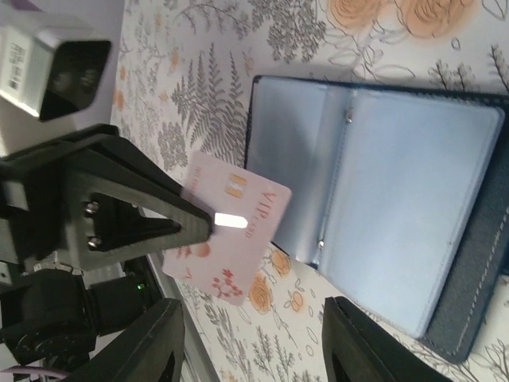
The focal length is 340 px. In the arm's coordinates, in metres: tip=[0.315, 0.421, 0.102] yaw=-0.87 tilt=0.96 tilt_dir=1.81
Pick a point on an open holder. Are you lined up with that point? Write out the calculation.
Open holder: pixel (405, 207)
Where the gripper would land, going straight down: (408, 265)
Error right in the image ≈ -0.002 m
Error up in the image ≈ 0.024 m
Image right, in the arm's axes = (cos(yaw), sin(yaw)) = (cos(-0.87), sin(-0.87)) = (0.645, -0.764)
Image up, in the arm's axes = (-sin(yaw), cos(yaw)) = (0.764, 0.645)
Move = error right × image right + error up × image up = -0.002 × (0.645, -0.764) + 0.024 × (0.764, 0.645) = (0.017, 0.017) m
Goal = tip + move = (0.315, 0.421) + (0.017, 0.017) = (0.332, 0.438) m
Distance to move = √(0.017² + 0.017²) = 0.024 m
Lined up (within 0.02 m)? 0.024 ≥ 0.02, so no
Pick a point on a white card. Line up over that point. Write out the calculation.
White card: pixel (230, 239)
Where the gripper would land, going straight down: (408, 265)
Error right in the image ≈ -0.083 m
Error up in the image ≈ 0.003 m
Image right, in the arm's axes = (cos(yaw), sin(yaw)) = (cos(-0.87), sin(-0.87)) = (0.645, -0.764)
Image up, in the arm's axes = (-sin(yaw), cos(yaw)) = (0.764, 0.645)
Move = error right × image right + error up × image up = -0.083 × (0.645, -0.764) + 0.003 × (0.764, 0.645) = (-0.051, 0.065) m
Goal = tip + move = (0.315, 0.421) + (-0.051, 0.065) = (0.264, 0.486) m
Distance to move = √((-0.051)² + 0.065²) = 0.083 m
Lined up already (within 0.02 m)? 0.083 ≥ 0.02, so no
